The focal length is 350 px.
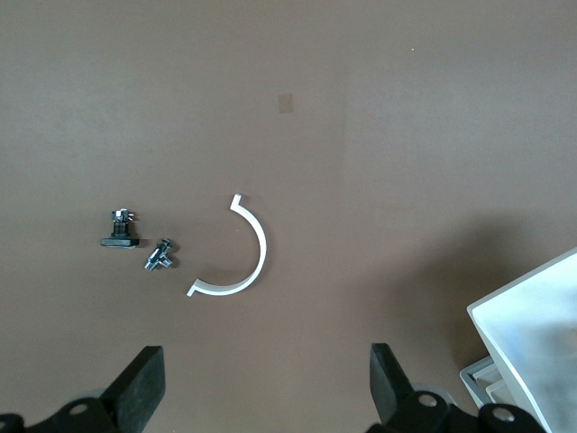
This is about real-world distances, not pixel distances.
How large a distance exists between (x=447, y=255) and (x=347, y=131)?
0.27 metres

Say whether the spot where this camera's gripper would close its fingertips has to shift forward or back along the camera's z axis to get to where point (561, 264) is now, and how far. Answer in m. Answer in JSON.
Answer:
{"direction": "forward", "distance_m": 0.219}

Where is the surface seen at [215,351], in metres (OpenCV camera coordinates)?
(-0.137, 0.238, 0.633)

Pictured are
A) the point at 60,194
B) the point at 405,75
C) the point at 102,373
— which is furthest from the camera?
the point at 102,373

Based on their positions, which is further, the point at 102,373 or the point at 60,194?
the point at 102,373

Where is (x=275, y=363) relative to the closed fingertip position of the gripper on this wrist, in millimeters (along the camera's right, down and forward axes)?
(-19, 199, 471)

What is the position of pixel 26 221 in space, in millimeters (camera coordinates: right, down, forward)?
(-456, 2, 597)

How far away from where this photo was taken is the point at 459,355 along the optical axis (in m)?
0.63

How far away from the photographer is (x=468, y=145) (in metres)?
0.57

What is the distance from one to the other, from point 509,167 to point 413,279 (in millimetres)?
243

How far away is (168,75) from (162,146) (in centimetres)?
11.3

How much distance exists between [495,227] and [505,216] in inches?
0.98

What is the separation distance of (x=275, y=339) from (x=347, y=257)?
0.20m

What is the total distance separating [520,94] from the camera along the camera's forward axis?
0.55 meters

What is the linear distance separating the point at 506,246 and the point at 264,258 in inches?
16.30

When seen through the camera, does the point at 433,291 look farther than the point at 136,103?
Yes

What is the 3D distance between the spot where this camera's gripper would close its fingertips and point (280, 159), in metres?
0.44

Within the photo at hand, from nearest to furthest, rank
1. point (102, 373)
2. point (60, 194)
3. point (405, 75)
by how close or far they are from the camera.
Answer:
point (405, 75), point (60, 194), point (102, 373)

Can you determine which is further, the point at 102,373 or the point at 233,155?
the point at 102,373

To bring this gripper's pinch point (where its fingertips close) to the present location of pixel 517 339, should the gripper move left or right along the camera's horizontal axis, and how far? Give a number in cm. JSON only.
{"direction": "right", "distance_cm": 27.7}

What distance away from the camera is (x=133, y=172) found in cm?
58.1

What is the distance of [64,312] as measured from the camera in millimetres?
624

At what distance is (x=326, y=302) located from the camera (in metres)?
0.61

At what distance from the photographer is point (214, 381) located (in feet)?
2.11

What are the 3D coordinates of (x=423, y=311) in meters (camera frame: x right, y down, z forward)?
(0.233, 0.161, 0.615)

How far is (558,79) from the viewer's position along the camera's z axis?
21.53 inches

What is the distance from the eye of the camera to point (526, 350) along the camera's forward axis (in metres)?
0.41
